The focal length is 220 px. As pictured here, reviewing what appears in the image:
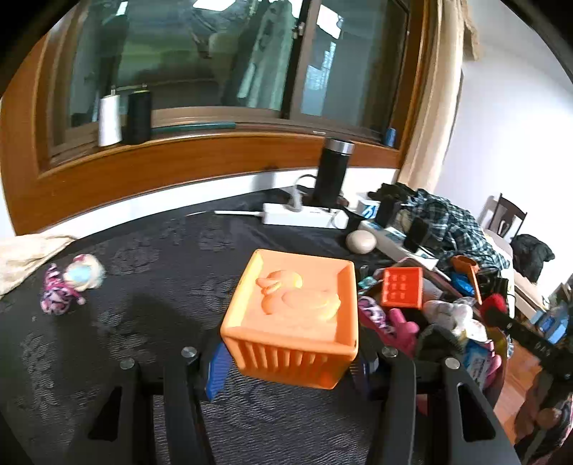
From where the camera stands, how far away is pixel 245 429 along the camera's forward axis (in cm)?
15.2

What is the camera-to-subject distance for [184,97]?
0.504 meters

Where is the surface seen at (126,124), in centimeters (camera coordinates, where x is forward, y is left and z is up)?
(28.3, 31.3, 24.3)

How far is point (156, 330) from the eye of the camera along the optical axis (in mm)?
216

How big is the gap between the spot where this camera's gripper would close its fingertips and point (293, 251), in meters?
0.262

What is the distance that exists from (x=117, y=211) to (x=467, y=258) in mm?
805

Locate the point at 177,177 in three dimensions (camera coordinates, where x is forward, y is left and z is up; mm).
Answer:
(420, 246, 162)

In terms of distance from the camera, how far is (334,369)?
0.083m

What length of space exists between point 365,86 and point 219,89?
691 mm

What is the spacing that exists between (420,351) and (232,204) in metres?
0.469

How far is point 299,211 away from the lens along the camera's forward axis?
0.459 m

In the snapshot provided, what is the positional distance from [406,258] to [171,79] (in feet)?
2.518

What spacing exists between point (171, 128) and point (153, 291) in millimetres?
365

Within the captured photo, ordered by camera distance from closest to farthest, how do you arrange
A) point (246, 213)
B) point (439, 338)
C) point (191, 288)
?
point (439, 338)
point (191, 288)
point (246, 213)

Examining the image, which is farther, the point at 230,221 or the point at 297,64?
the point at 297,64

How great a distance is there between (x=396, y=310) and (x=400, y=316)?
0.011 m

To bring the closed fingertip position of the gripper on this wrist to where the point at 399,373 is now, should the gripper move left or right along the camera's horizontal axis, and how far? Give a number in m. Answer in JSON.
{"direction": "right", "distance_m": 0.040}

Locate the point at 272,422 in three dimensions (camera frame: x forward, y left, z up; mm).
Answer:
(162, 17, -162)

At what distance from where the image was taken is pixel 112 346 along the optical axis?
0.179m

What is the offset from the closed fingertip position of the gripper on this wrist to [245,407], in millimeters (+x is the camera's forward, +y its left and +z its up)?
(40, 42, -116)

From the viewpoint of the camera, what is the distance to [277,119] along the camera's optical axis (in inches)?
23.52

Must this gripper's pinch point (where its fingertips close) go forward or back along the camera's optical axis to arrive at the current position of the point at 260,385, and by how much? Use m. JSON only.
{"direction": "forward", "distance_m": 0.063}

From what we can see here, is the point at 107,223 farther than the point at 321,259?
Yes

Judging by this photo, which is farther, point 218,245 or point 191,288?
point 218,245

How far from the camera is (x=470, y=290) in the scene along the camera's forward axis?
0.344 meters

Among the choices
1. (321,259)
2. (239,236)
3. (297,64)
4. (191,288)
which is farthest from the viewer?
(297,64)

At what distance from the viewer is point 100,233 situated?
0.334 m
